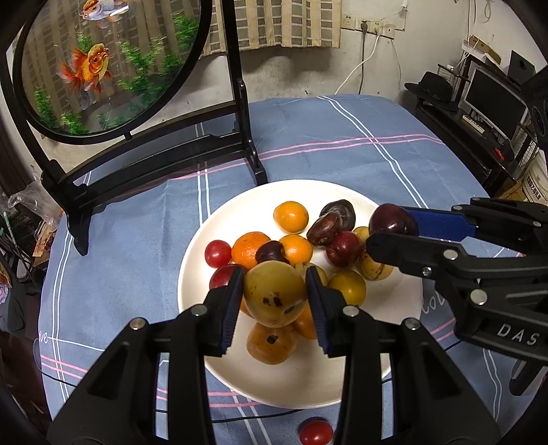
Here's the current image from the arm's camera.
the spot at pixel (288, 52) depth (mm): 700
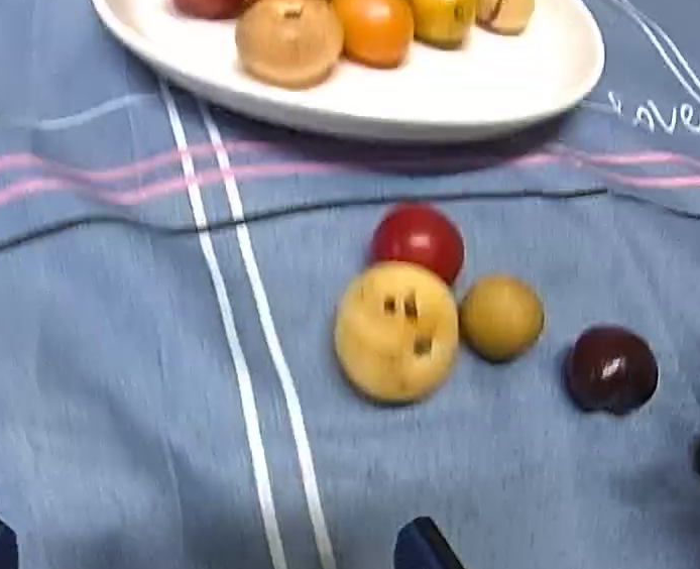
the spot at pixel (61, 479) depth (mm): 150
